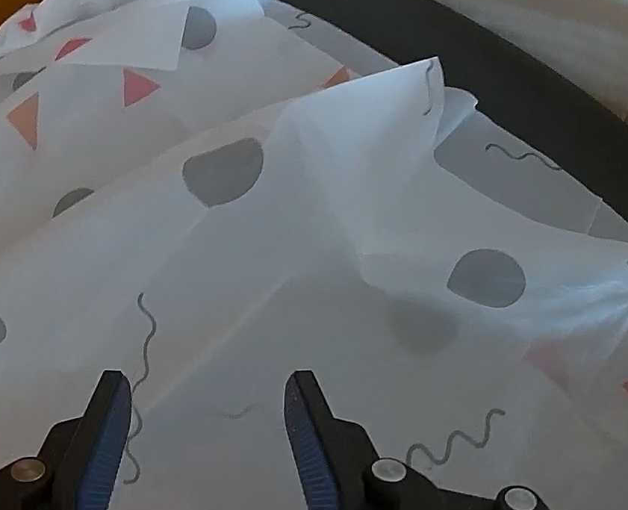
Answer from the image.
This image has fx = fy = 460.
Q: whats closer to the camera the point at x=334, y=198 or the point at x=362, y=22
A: The point at x=334, y=198.
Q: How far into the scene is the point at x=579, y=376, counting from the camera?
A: 17.7cm.
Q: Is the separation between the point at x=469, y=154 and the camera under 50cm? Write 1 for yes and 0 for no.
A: 1
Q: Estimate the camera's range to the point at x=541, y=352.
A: 18.3cm.
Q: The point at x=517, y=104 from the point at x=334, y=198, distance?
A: 16.0cm.
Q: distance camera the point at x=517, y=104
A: 25.2cm.
